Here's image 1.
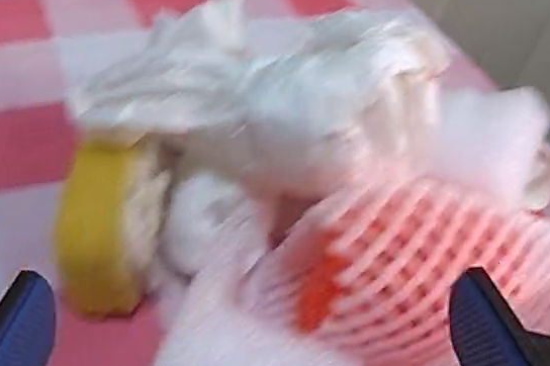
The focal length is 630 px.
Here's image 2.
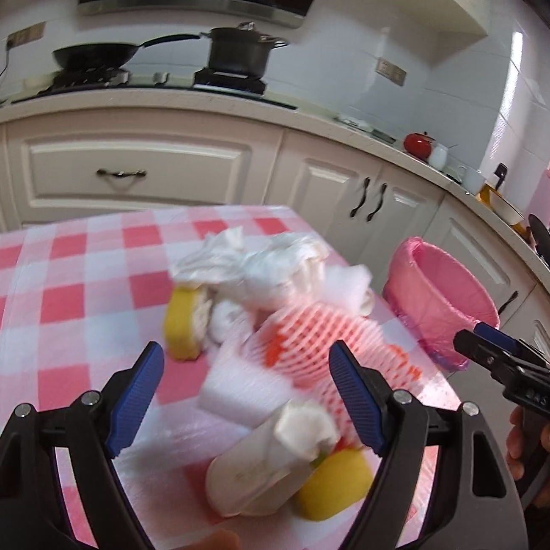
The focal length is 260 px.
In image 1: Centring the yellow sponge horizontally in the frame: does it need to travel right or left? right
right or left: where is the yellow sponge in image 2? left
